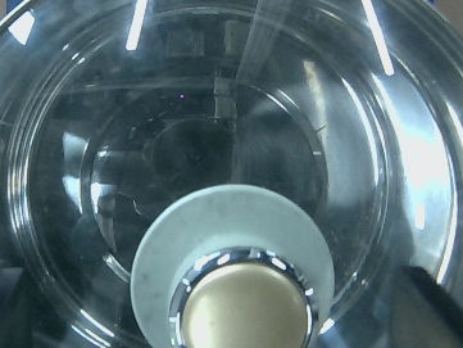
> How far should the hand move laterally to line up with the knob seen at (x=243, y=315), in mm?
For the knob seen at (x=243, y=315): 11 millimetres to the right.
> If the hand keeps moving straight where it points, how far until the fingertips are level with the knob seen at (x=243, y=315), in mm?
Around 15 millimetres forward.
